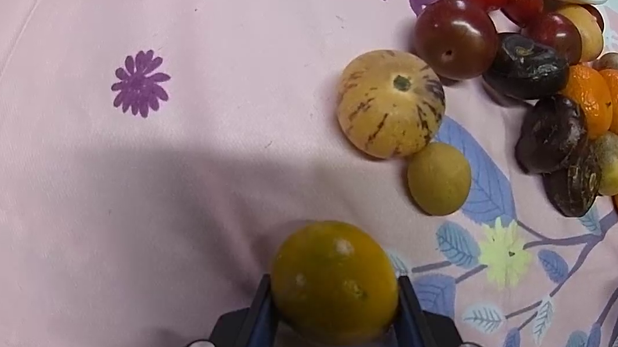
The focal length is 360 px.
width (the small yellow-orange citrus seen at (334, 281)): 3.7 centimetres
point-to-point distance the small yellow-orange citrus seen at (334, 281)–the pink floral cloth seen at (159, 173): 7.4 centimetres
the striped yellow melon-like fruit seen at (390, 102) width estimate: 3.9 centimetres
